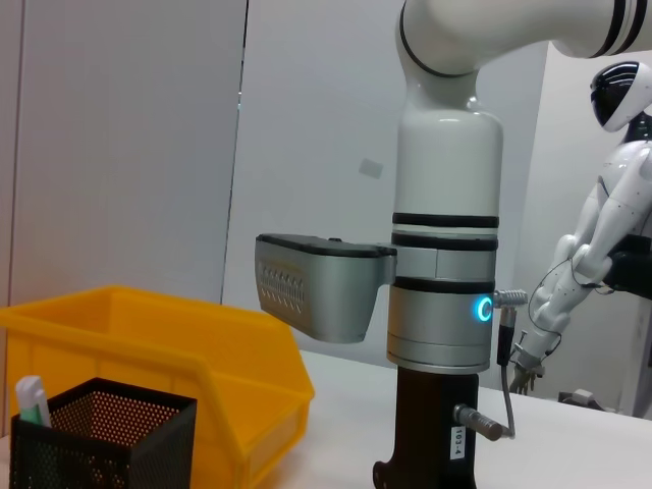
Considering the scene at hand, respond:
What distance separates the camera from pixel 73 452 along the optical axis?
12.28 inches

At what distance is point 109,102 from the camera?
59.7 cm

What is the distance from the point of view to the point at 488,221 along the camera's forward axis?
352 millimetres

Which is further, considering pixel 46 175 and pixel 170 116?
pixel 170 116

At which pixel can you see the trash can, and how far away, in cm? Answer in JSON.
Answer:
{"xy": [154, 347], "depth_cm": 42.5}

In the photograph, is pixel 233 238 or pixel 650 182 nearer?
pixel 233 238

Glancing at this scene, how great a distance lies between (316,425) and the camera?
0.618 m

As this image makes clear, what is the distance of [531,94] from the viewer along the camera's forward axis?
0.777m

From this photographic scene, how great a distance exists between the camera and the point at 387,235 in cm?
83.4

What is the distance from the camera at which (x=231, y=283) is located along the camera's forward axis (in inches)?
35.17

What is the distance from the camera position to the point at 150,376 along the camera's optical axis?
432 mm

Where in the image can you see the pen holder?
[103, 439]

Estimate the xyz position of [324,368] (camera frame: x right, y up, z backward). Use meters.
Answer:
(0.007, -0.155, -0.793)

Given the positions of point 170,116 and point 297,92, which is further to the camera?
point 297,92

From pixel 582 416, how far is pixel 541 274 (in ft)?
6.236

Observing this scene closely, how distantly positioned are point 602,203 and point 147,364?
5.980ft

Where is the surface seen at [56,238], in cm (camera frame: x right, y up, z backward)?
(-23.3, 0.7, -55.4)

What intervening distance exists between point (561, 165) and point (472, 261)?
2.306m

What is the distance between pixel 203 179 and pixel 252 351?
32.1 cm
